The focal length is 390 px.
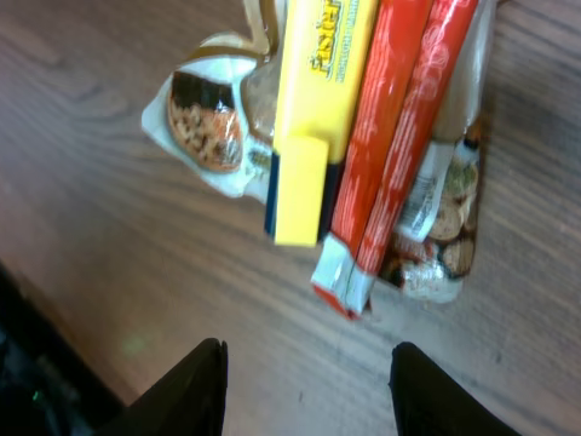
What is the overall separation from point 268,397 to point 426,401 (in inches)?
6.82

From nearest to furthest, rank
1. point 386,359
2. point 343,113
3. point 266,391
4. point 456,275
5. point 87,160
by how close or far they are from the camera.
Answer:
point 343,113 → point 456,275 → point 386,359 → point 266,391 → point 87,160

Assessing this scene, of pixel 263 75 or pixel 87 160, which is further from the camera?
pixel 87 160

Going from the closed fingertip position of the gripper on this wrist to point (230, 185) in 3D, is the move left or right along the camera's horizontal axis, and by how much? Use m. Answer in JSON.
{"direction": "left", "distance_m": 0.031}

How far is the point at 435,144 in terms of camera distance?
0.121m

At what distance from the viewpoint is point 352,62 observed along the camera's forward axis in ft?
0.386

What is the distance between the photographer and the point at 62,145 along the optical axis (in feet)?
0.911

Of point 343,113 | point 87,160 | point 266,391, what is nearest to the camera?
point 343,113

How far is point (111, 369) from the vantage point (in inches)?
11.67

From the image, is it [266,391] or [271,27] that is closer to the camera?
[271,27]

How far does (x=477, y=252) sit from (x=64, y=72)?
0.885 feet

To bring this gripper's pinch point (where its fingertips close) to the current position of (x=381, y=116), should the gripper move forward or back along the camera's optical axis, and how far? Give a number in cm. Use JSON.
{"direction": "forward", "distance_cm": 2.3}

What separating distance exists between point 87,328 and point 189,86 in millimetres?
226

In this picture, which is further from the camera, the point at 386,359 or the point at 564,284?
the point at 386,359

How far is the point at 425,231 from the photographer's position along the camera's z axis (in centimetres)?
13.8

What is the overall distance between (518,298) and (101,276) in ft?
0.851

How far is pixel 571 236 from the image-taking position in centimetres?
13.4

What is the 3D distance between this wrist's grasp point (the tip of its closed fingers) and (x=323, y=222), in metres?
0.060

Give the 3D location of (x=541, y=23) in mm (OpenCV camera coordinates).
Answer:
(86, -66, 128)

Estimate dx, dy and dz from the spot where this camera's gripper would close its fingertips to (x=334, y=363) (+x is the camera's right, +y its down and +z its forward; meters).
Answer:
(0.017, 0.038, 0.100)

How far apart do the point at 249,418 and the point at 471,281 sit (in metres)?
0.154

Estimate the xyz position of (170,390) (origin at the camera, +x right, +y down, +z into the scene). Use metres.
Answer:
(-0.021, 0.030, 0.069)

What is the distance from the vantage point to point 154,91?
22.4 cm

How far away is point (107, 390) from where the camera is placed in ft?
0.997

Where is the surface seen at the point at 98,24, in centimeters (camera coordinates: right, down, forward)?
(-11.4, -11.5, 23.8)

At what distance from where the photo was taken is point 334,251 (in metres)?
0.149

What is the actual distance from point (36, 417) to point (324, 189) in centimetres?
27.8
